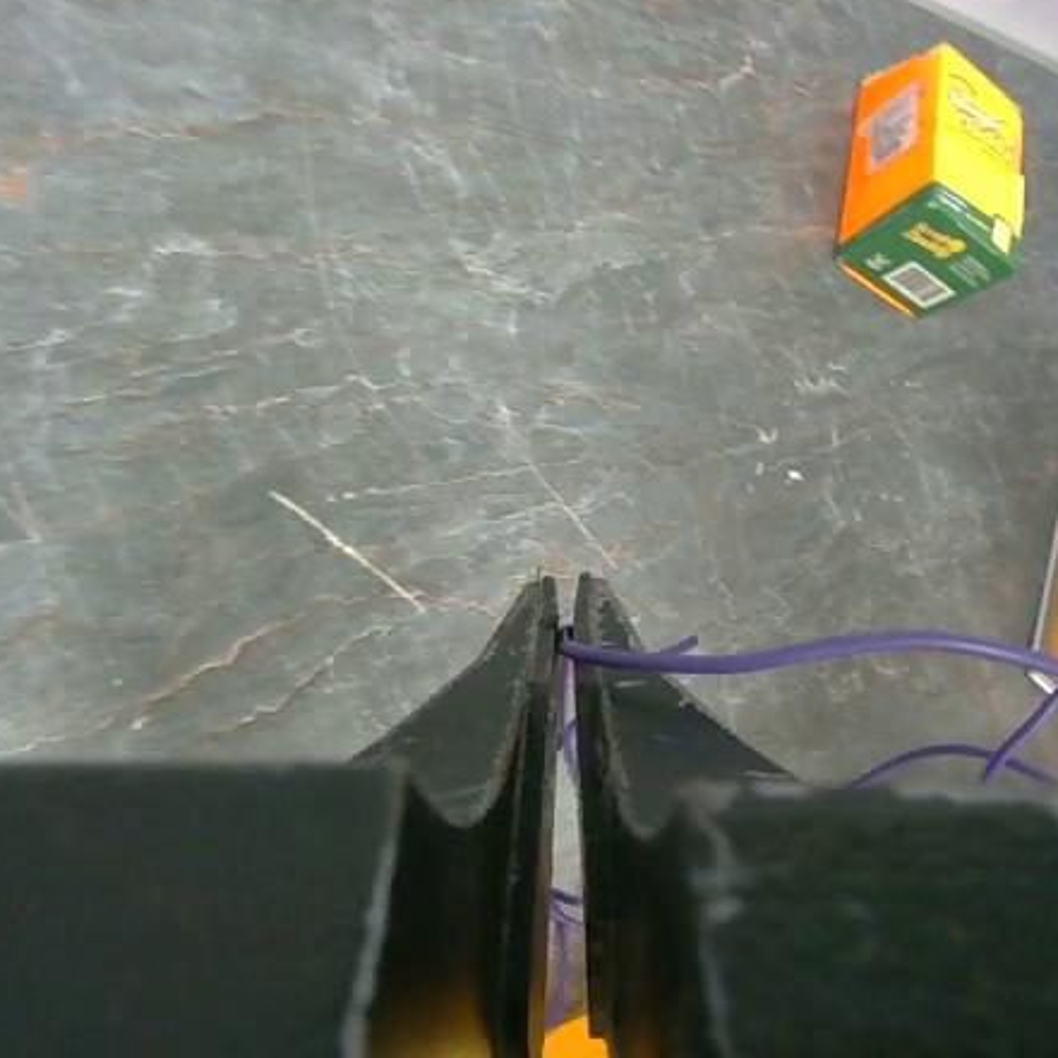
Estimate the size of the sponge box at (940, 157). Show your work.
Physical span ~ 14.6 cm
Edges: (918, 316), (956, 52)
Apparent span = sqrt((956 - 918)**2 + (316 - 52)**2) = 267 px
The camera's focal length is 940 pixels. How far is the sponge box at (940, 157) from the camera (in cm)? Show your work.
Distance = focal length * physical span / apparent span = 940 * 14.6 / 267 = 51.4 cm
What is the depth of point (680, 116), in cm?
49.1
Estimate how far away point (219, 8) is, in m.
0.366
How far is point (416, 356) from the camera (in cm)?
37.3
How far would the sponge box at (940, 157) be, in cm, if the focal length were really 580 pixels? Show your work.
Distance = focal length * physical span / apparent span = 580 * 14.6 / 267 = 31.7 cm
